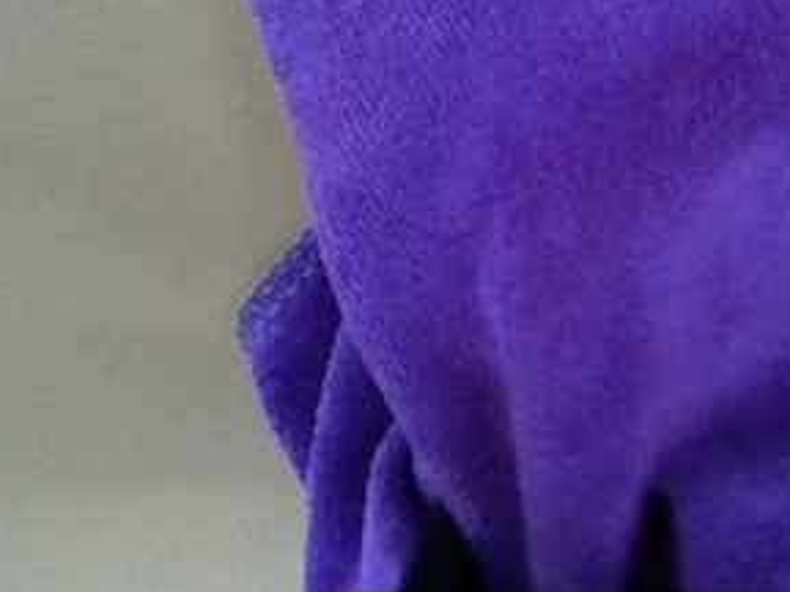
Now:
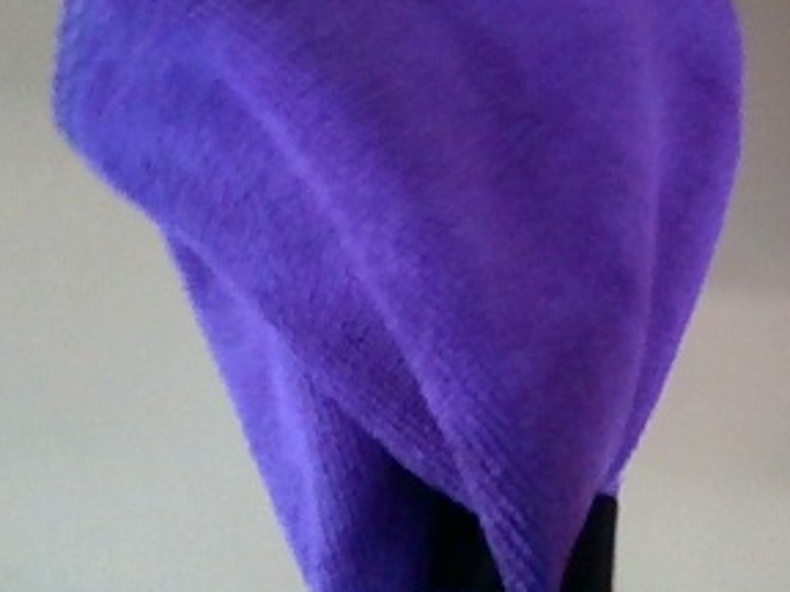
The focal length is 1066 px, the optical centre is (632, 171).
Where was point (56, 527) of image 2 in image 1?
out of view
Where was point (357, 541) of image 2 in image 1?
moved
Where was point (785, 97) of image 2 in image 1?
out of view
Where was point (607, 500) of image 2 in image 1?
on the gripper
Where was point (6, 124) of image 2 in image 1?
out of view
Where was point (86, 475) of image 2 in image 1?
out of view
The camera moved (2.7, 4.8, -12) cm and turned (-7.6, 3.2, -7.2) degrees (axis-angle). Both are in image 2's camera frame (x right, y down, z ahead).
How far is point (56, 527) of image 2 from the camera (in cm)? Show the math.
Match in image 1: out of view, so can't triangulate
Estimated depth ≈ 44.7 cm
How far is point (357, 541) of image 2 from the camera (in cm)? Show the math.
Match in image 1: it moved, so can't triangulate
Estimated depth ≈ 17.1 cm
